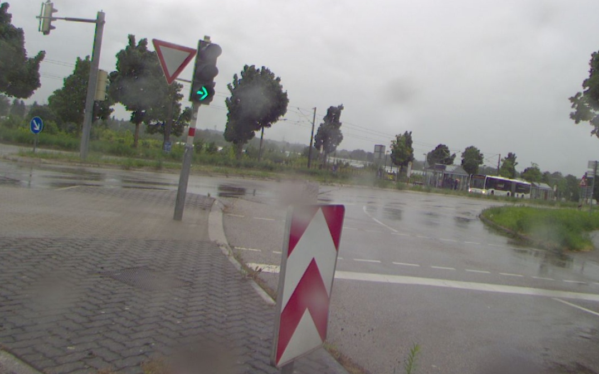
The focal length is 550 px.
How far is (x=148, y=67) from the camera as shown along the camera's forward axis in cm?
4406

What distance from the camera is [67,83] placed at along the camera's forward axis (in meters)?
56.8

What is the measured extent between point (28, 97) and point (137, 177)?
1013 inches

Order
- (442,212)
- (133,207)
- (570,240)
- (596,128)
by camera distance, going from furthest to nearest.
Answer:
(442,212) > (596,128) > (570,240) > (133,207)

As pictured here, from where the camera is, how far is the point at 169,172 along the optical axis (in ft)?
76.0

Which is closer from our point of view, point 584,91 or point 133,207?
point 133,207

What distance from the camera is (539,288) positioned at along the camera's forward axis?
29.3ft

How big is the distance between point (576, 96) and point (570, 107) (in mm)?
434

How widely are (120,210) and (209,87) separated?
9.34 feet

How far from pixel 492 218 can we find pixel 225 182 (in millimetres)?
10759

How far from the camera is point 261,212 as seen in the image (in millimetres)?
14093

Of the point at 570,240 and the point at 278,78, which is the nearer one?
the point at 570,240

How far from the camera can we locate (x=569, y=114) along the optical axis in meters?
20.2

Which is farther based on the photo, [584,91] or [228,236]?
[584,91]

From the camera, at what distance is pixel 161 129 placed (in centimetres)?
6292

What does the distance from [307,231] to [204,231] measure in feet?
9.29

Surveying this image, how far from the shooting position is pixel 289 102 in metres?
50.9

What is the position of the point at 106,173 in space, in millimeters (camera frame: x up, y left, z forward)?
(443, 6416, 18964)

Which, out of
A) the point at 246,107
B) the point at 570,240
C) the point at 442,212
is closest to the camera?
the point at 570,240

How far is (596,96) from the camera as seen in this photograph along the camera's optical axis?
64.8ft

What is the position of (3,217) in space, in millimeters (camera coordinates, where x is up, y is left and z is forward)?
(-411, 4276, 8400)

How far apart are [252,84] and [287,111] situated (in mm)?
4500

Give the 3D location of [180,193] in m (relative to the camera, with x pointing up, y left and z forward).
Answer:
(-0.15, 3.05, 14.48)
